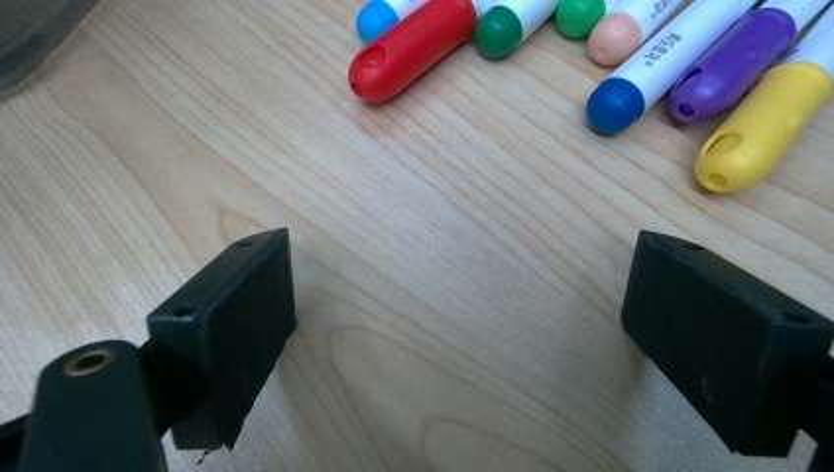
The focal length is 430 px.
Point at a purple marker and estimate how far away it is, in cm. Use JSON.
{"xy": [718, 77], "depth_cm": 11.8}
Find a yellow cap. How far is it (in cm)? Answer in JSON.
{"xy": [742, 152], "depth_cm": 10.6}
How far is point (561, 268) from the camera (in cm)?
10.7
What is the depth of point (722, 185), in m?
0.109
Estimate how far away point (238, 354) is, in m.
0.067
